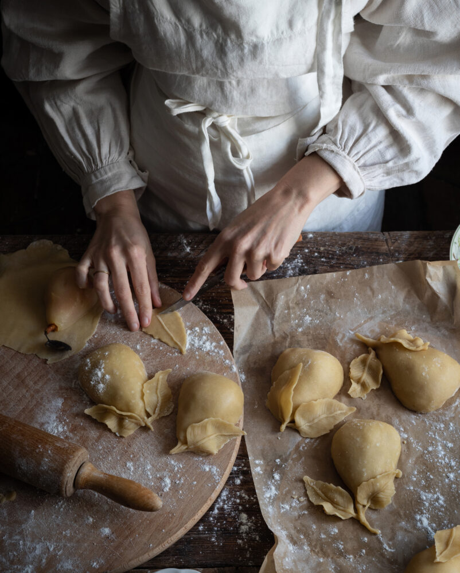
(1) I'm curious how wide the pear-shaped pastry @ (367, 463) is. Report lengths in millimeters.
Solution: 63 mm
(2) Is the pastry on wooden board @ (123, 389)'s width under 30 mm? Return a boolean.
Solution: false
(3) What is the true length of the pear-shaped pastry @ (367, 463), not its size in pixels (millimeters)?
Solution: 113 mm
(4) In the real world, how long is the small paring knife @ (203, 289) (millimeters)?
Solution: 180 mm
(5) The pastry on wooden board @ (123, 389) — depth (millimeters)?
Solution: 759 mm
(6) camera to the pear-shaped pastry @ (367, 463) distance pls
Report lengths in millimeters.
Solution: 743 mm
